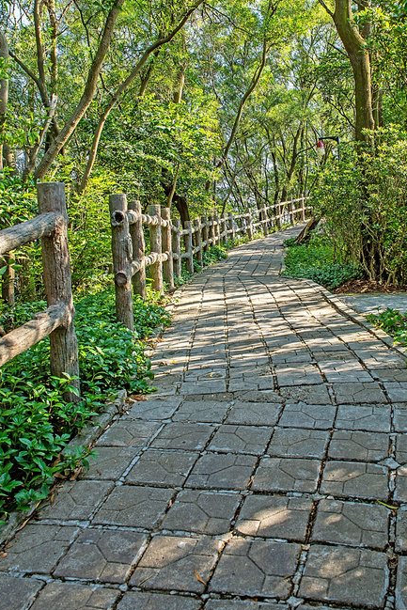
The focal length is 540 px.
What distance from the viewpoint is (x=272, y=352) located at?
474cm

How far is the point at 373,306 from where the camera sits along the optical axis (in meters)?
6.21

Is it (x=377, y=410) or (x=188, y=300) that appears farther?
(x=188, y=300)

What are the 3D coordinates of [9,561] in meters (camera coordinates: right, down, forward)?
(-0.75, 0.99, 2.25)

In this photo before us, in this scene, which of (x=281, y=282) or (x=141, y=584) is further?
(x=281, y=282)

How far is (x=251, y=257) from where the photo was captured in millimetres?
14446

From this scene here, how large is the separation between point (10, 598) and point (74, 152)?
9.58 m

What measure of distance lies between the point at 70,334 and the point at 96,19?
918cm

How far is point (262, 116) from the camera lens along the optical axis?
23071mm

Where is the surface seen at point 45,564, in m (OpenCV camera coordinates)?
(-0.60, 0.99, 2.22)

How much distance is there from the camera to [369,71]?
8141 mm

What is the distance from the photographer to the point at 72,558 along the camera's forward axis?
224 cm

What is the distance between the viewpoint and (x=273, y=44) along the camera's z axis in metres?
16.0

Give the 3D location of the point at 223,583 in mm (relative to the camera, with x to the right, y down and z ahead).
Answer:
(76, 992, 2022)

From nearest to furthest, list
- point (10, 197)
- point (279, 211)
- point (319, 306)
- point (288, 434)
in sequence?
1. point (288, 434)
2. point (10, 197)
3. point (319, 306)
4. point (279, 211)

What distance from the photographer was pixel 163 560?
2168 millimetres

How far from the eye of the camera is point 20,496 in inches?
99.7

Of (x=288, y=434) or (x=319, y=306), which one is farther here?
(x=319, y=306)

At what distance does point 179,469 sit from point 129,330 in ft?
7.58

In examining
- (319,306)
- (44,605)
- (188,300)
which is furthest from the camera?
(188,300)

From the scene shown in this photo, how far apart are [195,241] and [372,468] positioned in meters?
10.3

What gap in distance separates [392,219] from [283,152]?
20.8 m

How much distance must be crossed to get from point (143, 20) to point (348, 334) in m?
10.9
